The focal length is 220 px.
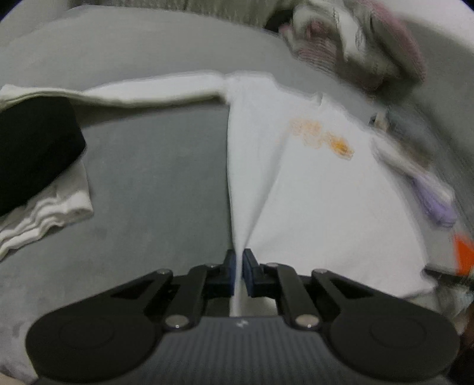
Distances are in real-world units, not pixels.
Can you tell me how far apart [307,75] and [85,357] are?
32.12 inches

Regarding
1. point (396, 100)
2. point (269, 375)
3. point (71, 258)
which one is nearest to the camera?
point (269, 375)

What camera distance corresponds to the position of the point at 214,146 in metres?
0.255

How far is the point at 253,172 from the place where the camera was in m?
0.241

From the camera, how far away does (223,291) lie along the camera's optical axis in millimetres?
93

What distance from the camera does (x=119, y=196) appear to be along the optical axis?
175 millimetres

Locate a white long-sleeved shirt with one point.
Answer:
(320, 189)

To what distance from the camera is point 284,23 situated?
52.76 inches

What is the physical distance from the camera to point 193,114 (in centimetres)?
28.1

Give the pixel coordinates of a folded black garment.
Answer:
(32, 148)

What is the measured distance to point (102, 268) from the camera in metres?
0.137

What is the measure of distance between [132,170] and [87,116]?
4.91 inches

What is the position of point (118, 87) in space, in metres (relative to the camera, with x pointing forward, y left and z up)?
(0.268, 0.191, 0.185)

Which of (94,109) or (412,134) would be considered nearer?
(94,109)

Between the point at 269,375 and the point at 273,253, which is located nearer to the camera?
the point at 269,375

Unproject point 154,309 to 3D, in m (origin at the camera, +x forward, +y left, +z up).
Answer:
(0.071, 0.032, -0.038)

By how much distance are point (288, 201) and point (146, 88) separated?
0.270m

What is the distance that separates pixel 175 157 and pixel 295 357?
8.57 inches

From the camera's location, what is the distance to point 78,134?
14.2 centimetres
